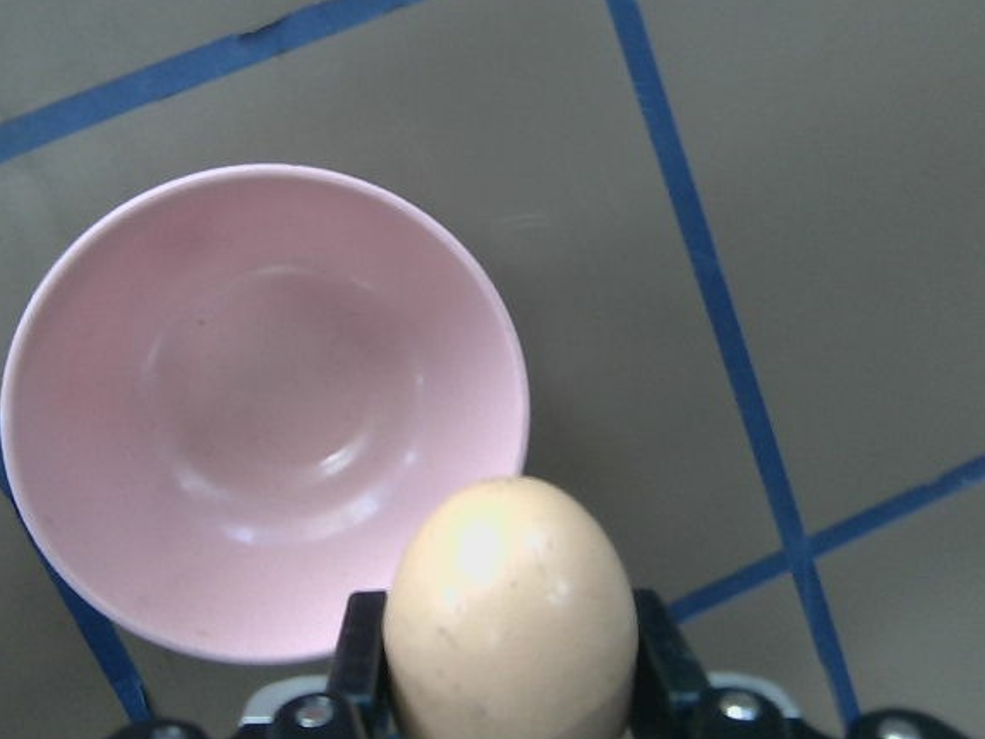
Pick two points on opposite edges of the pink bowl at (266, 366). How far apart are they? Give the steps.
True size ≈ 13.2 cm
Edges: (64, 577), (436, 224)
Apparent size = √((436 − 64)² + (577 − 224)²) = 513 px
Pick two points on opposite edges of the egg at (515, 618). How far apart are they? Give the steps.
True size ≈ 4.4 cm
Edges: (385, 618), (635, 618)
Apparent size = 635 − 385 = 250 px
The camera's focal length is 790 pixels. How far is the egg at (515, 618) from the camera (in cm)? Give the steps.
Distance from the camera = focal length × true size ÷ apparent size = 790 × 4.4 ÷ 250 = 13.9 cm
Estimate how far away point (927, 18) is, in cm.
27.6
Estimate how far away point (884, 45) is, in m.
0.28
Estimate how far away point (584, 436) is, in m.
0.28
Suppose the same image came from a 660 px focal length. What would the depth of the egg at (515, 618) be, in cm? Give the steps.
Distance from the camera = focal length × true size ÷ apparent size = 660 × 4.4 ÷ 250 = 11.6 cm
